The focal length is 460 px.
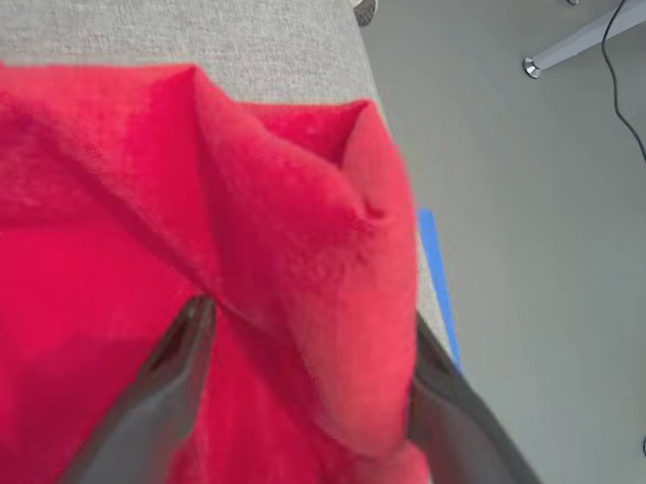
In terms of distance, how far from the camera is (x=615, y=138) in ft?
3.499

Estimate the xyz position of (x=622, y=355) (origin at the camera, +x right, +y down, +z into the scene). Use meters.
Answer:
(0.582, 0.223, 0.918)

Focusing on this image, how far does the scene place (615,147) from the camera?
106.1 cm

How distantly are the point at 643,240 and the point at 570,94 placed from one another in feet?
1.146

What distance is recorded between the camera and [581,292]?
919 mm

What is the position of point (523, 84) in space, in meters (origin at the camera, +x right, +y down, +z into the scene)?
(0.411, -0.325, 0.991)

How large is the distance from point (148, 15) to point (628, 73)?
120.7 cm

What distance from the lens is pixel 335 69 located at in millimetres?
219

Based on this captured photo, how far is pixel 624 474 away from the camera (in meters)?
0.836

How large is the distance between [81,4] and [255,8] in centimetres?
7.5

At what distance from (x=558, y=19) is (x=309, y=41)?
1.068 metres

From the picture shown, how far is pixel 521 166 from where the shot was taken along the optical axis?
0.938 meters

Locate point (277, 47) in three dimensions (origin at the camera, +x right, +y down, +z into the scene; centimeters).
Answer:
(-2.1, -8.7, 20.7)

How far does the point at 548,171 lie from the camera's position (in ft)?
3.192

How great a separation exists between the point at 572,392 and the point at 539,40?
0.729 meters

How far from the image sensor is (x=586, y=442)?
2.690 feet

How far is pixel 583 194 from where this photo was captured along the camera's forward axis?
99.7 cm
